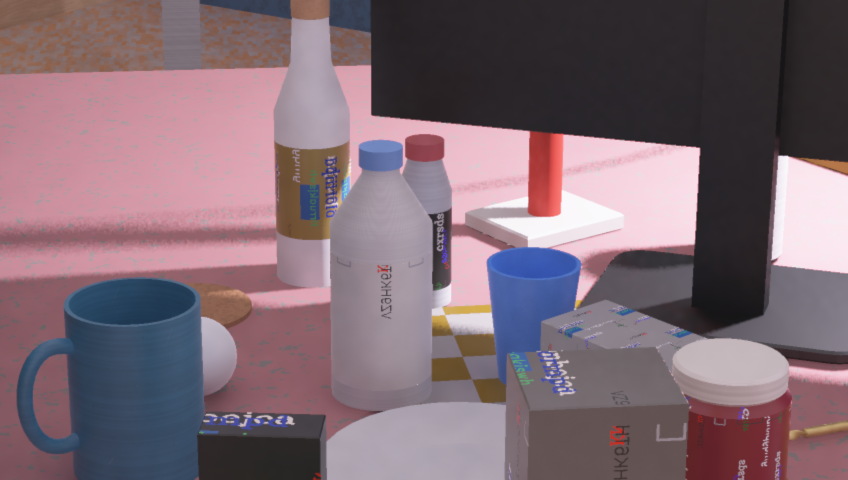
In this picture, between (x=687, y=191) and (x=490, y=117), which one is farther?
(x=687, y=191)

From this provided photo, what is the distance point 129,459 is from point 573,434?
1.418ft

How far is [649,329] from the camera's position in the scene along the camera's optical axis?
1305 millimetres

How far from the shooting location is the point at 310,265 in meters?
1.57

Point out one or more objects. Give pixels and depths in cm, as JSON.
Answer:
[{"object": "bottle", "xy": [309, 150], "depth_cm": 154.0}, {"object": "cup", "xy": [528, 296], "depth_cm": 135.4}]

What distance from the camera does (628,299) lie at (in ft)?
5.00

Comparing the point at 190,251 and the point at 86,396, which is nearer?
the point at 86,396

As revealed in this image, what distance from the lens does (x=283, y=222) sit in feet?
5.15

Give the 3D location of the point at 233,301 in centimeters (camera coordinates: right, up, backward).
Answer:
(-14.8, -4.8, -153.8)

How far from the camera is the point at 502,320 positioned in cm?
137.3

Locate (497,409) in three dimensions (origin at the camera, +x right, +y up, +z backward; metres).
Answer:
(0.049, -0.113, -1.321)

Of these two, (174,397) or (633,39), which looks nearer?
(174,397)

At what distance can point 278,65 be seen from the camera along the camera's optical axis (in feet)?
15.98

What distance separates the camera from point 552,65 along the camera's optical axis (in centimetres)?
151.2

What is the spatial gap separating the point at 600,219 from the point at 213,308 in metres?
0.36

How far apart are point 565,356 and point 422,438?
38.1cm

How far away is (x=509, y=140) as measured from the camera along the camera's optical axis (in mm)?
1963

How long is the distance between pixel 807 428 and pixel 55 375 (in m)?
0.53
